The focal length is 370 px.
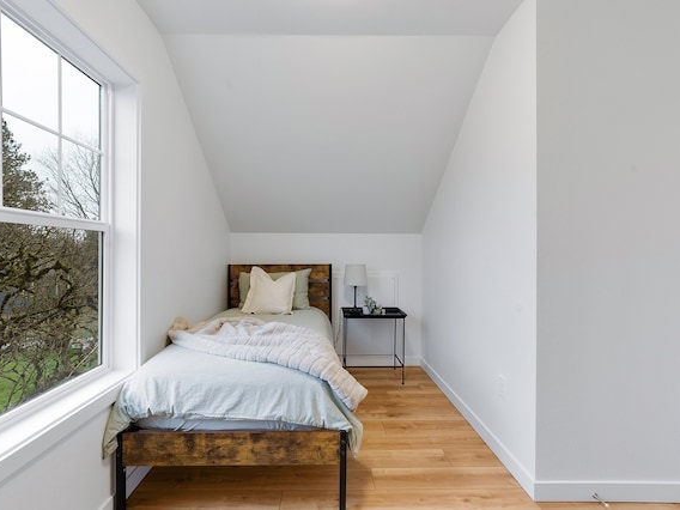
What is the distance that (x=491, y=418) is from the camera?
228 cm

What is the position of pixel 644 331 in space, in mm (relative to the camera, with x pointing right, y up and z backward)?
(1461, -365, -1836)

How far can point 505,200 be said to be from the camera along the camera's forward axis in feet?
6.94

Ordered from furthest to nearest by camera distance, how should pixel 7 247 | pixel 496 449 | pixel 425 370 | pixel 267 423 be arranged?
pixel 425 370
pixel 496 449
pixel 267 423
pixel 7 247

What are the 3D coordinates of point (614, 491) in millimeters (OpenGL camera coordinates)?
(1315, -1134, -1829)

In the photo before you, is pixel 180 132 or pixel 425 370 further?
pixel 425 370

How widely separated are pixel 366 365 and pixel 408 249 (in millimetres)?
1262

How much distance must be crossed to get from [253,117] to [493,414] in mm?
2542

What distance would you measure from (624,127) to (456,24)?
106cm

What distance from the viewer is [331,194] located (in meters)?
3.36

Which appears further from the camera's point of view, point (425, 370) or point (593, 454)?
point (425, 370)

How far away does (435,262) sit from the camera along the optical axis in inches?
136

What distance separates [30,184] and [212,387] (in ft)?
3.50

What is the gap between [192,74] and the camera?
2427 mm

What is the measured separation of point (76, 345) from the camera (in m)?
1.62

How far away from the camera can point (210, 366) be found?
67.2 inches

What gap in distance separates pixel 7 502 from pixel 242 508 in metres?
0.93

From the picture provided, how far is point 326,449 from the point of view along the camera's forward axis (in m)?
1.65

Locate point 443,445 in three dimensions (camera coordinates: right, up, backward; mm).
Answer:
(624, -1155, -2277)

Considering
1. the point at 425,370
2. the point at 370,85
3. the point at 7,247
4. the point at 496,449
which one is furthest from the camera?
the point at 425,370

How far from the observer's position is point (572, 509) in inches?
69.2

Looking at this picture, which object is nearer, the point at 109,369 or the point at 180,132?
the point at 109,369

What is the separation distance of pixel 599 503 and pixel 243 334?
1926 mm
